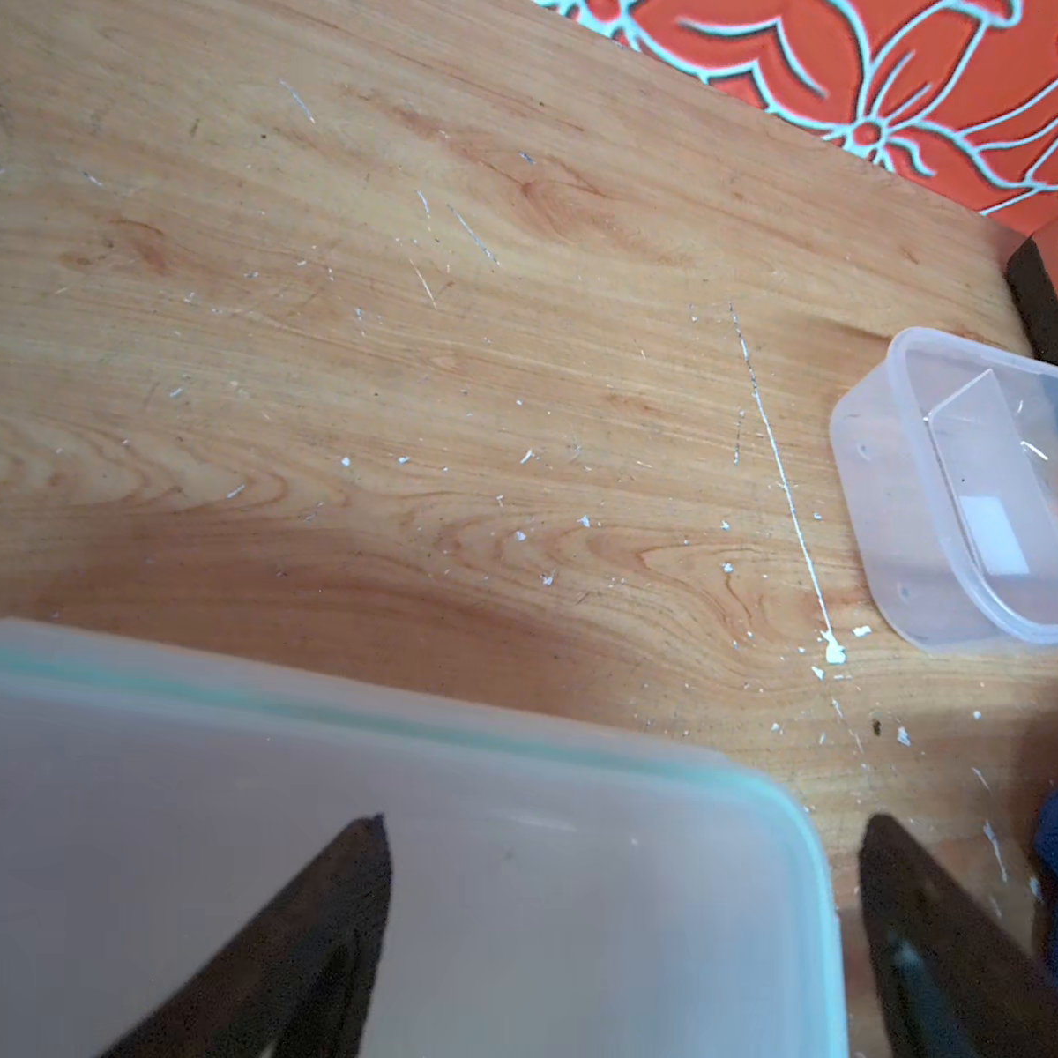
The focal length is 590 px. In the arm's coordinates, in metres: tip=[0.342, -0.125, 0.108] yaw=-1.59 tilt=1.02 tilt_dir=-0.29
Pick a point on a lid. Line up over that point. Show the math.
Lid: pixel (39, 806)
Spot straight below the gripper: (479, 848)
Offset right in the image ≈ -0.104 m
Offset up in the image ≈ 0.008 m
Image right, in the arm's axes = (cos(yaw), sin(yaw)) = (cos(-1.59), sin(-1.59)) = (-0.019, -1.000)
Image up, in the arm's axes = (-sin(yaw), cos(yaw)) = (1.000, -0.019)
Move = offset right × image right + offset up × image up = -0.104 × (-0.019, -1.000) + 0.008 × (1.000, -0.019) = (0.010, 0.104) m
New position = tip + move = (0.342, -0.125) + (0.010, 0.104) = (0.352, -0.021) m
Length of the move = √(0.010² + 0.104²) = 0.104 m
Lined up already (within 0.02 m)? 0.104 ≥ 0.02, so no
